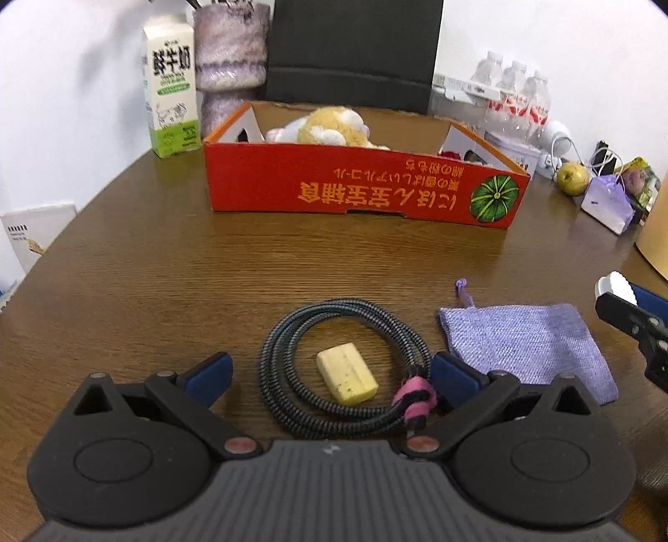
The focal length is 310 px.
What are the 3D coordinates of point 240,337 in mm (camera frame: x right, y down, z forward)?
(-55, 35, 178)

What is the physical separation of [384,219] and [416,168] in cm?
5.9

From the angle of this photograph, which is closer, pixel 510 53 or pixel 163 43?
pixel 163 43

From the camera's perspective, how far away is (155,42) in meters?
0.282

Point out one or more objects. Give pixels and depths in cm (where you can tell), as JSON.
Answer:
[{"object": "pink tie", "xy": [411, 400]}, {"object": "coiled braided cable", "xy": [292, 334]}, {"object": "yellow plush toy", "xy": [330, 125], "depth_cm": 24.3}, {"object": "red cardboard tray", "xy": [359, 196], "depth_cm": 27.8}]

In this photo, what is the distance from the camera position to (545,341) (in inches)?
7.25

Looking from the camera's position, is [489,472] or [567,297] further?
[567,297]

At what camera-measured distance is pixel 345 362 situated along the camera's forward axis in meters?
0.157

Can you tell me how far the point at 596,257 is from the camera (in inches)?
11.91

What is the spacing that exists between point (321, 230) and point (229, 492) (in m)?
0.240

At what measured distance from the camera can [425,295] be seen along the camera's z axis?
21.9 centimetres

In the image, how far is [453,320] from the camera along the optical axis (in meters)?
0.187

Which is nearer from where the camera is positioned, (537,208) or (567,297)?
(567,297)

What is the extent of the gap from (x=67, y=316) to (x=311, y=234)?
214 millimetres

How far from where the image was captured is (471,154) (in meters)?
0.380

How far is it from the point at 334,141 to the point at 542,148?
1.841ft

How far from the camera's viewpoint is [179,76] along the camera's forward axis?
340mm

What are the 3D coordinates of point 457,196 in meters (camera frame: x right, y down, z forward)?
(0.122, -0.080, 0.281)
